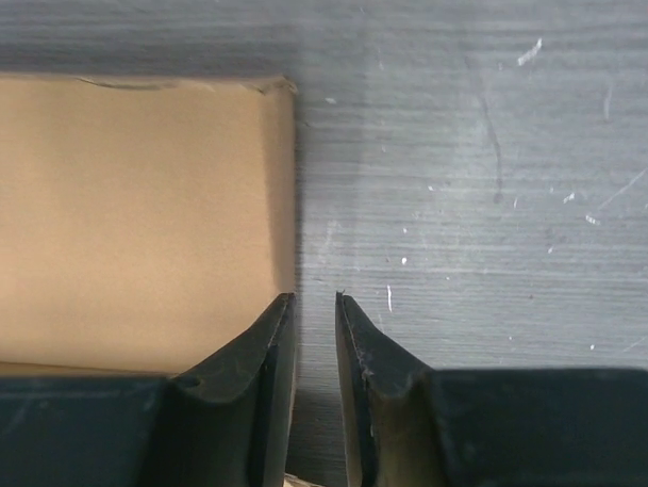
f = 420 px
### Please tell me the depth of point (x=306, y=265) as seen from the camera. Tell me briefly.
Depth: 23.0 centimetres.

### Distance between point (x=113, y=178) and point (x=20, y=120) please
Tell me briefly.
About 5.1 centimetres.

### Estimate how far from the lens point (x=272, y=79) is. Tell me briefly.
About 19.1 centimetres from the camera.

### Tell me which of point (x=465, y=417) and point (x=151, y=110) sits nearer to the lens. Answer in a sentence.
Point (x=465, y=417) is closest.

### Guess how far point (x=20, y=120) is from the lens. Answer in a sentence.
The camera is 20.5 centimetres from point (x=20, y=120).

